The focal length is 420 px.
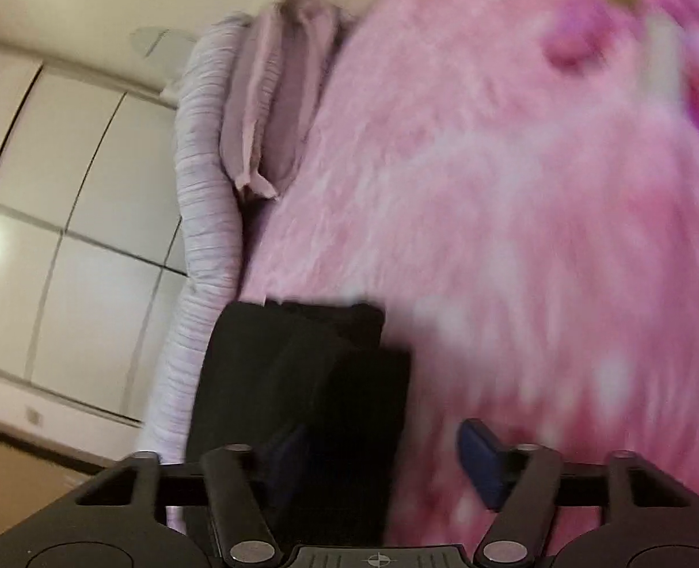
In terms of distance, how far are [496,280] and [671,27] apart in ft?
0.481

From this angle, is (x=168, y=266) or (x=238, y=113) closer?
(x=238, y=113)

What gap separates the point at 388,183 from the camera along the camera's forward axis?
13.66 inches

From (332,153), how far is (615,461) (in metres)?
0.548

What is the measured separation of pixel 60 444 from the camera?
73.82 inches

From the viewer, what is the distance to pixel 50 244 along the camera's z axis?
1856 millimetres

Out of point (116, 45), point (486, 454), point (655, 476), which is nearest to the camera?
point (655, 476)

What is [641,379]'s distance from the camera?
0.353ft

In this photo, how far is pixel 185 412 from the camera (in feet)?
2.654

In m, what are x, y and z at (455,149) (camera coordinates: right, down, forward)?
(0.065, -0.086, 0.255)

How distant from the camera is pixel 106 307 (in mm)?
1986

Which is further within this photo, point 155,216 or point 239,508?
point 155,216

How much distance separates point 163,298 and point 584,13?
2.228 meters

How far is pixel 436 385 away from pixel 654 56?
0.597 feet

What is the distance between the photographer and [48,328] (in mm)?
1869

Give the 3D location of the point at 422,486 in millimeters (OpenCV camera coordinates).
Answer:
(31, 87, 169)

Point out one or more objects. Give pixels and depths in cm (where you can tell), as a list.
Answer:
- black garment (304,376)
- blanket (580,213): 14.8 cm

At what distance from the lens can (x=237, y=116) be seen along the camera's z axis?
776 millimetres
